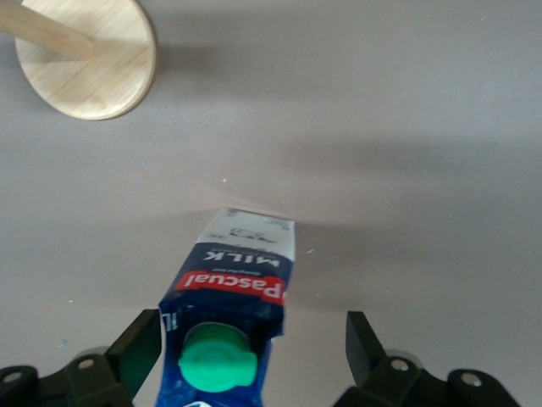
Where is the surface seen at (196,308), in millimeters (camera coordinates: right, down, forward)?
(-37, 48, 156)

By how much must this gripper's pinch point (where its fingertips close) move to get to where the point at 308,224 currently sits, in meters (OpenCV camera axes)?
(0.046, -0.045, 0.175)

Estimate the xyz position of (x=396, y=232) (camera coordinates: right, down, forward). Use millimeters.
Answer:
(127, 26, 339)

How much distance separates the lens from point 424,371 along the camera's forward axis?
10.9 centimetres

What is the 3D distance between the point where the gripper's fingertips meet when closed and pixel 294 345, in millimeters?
233

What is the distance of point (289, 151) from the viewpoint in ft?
1.058

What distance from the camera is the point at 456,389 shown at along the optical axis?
9.3 centimetres

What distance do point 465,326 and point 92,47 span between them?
471mm

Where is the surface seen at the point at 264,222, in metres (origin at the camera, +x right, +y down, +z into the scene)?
(-0.008, 0.014, 0.309)

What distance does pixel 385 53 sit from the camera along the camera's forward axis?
0.299m

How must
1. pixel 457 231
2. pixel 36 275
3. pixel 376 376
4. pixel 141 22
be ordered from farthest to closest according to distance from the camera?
pixel 36 275, pixel 457 231, pixel 141 22, pixel 376 376

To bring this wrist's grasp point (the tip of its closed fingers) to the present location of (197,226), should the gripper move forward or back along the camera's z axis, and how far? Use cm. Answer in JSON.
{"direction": "forward", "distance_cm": 17.9}

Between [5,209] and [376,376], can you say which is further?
[5,209]

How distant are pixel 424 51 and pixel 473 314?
0.280 m

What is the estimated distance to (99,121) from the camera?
321 millimetres

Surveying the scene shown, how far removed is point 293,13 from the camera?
29.3cm

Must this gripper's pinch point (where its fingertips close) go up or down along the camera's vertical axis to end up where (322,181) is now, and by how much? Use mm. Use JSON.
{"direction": "up", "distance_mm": 87}

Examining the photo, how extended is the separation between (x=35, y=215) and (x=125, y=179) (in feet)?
0.361

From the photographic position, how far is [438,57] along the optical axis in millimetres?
298

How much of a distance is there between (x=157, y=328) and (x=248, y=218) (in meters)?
0.170

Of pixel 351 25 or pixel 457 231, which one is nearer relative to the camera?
pixel 351 25

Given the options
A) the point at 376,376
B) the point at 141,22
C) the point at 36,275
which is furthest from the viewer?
the point at 36,275

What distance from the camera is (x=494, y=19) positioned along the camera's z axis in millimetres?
290

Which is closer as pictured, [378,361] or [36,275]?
[378,361]

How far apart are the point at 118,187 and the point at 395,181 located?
0.925 feet

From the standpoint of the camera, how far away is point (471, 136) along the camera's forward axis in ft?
1.030

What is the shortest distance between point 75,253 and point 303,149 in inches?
10.60
